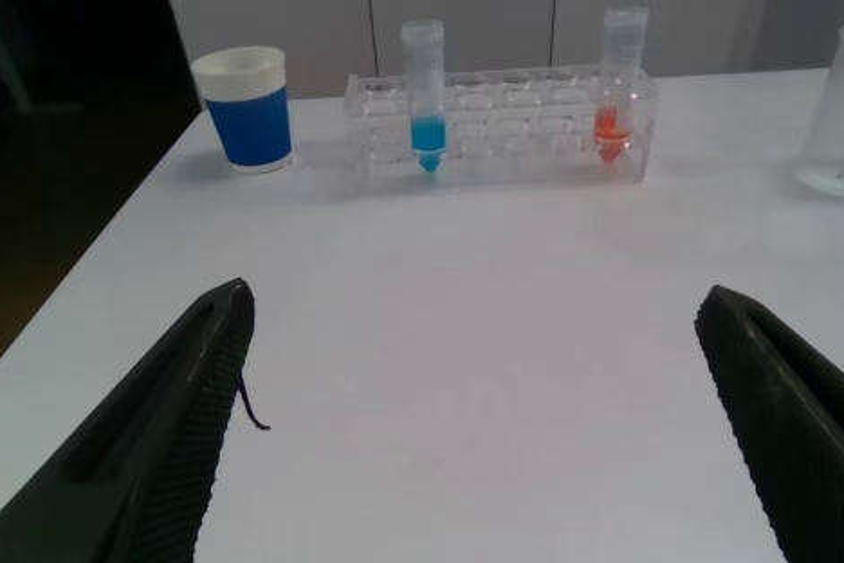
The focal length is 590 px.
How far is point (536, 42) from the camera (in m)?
1.299
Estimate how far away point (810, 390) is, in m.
0.084
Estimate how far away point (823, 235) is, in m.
0.396
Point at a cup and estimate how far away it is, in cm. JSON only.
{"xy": [240, 74], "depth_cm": 46.0}
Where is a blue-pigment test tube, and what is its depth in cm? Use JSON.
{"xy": [421, 29], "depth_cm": 41.8}
